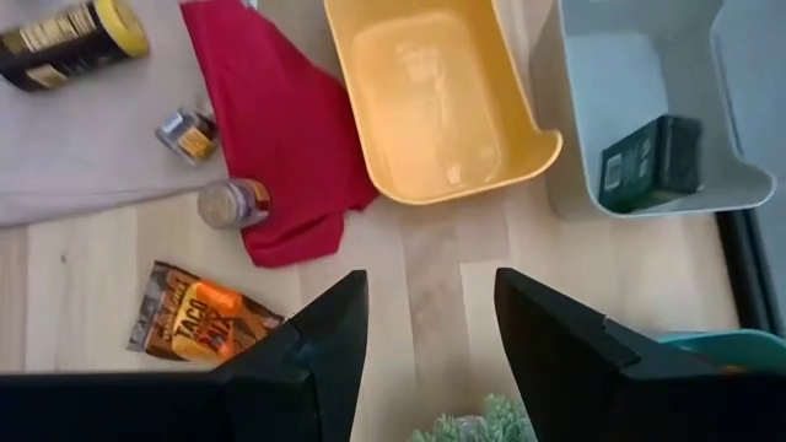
Depth of the taco sachet from the viewer?
1) 329mm
2) 499mm
1) 329mm
Before I do anything, I need to know how wide the brown-lidded jar is.
1) 17mm
2) 8mm
3) 37mm
3) 37mm
How long do you think the brown-lidded jar is?
1) 230mm
2) 27mm
3) 55mm
4) 112mm
3) 55mm
Planning a pinch grasp on the small pot: how wide is it?
1) 45mm
2) 77mm
1) 45mm
Give me the depth of the small pot.
1) 325mm
2) 455mm
3) 232mm
1) 325mm
Quick one: depth of the red cloth?
1) 196mm
2) 119mm
3) 72mm
4) 324mm
4) 324mm
Straight-line distance, the small pot at (188,131) to the brown-lidded jar at (235,204)?
1) 83mm
2) 38mm
1) 83mm
From the camera, how far is the brown-lidded jar?
1) 417mm
2) 297mm
2) 297mm
